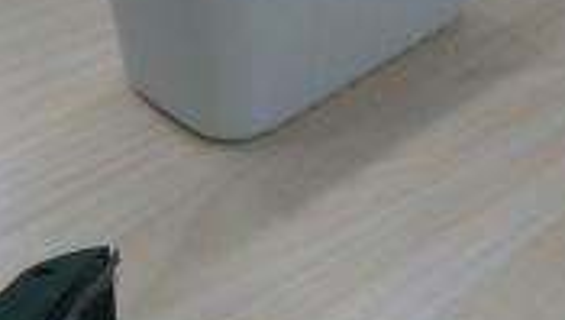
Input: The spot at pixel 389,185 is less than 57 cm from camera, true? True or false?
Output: true
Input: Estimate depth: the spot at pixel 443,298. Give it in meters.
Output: Somewhere near 0.195 m.
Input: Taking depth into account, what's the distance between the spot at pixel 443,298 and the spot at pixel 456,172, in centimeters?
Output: ~5.5 cm
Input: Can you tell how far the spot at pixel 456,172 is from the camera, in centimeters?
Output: Depth: 23.6 cm.
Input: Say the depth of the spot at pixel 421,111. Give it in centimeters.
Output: Somewhere near 26.1 cm.
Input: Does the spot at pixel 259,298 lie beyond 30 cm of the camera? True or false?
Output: false
